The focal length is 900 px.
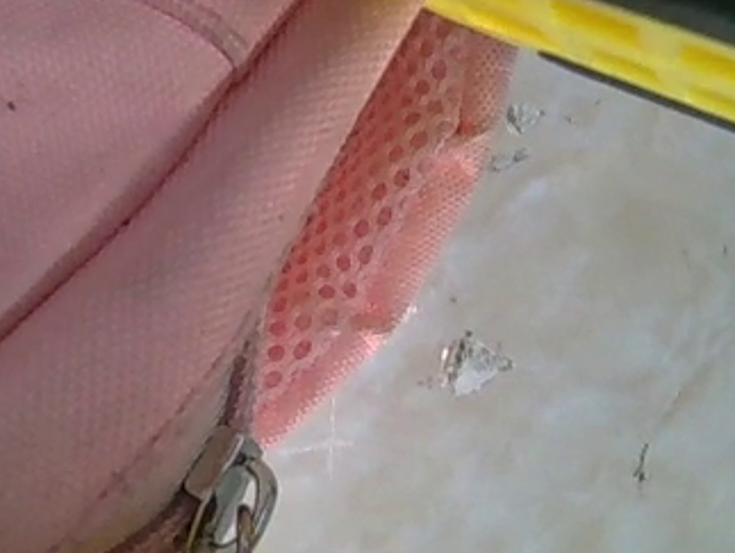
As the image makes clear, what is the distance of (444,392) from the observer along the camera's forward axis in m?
0.204

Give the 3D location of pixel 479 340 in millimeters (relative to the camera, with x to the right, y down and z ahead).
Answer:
(24, 14, 207)

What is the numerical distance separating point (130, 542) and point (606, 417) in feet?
0.529

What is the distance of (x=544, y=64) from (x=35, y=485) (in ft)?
0.533

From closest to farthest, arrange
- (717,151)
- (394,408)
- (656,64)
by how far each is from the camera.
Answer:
(656,64), (394,408), (717,151)

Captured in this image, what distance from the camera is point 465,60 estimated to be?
0.103 metres

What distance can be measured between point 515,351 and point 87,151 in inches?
5.82

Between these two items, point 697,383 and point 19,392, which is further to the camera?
point 697,383

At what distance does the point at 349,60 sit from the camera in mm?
86

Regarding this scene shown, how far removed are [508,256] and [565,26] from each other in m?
0.137

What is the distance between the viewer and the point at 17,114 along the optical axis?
0.077m

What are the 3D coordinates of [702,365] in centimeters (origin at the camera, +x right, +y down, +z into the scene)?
(8.4, 2.3, 24.1)

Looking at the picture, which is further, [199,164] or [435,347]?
[435,347]

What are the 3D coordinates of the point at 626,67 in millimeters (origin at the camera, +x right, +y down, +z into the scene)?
(21, -17, 78)

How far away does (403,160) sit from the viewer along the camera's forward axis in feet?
0.338

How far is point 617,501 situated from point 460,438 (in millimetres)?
52

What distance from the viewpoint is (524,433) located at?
216mm

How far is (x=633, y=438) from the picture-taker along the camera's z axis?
233 mm

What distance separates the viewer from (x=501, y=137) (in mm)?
203

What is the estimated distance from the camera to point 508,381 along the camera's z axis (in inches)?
8.35

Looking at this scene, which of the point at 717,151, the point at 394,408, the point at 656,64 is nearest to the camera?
the point at 656,64

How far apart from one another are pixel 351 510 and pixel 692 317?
0.338 feet

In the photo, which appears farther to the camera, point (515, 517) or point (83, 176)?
point (515, 517)
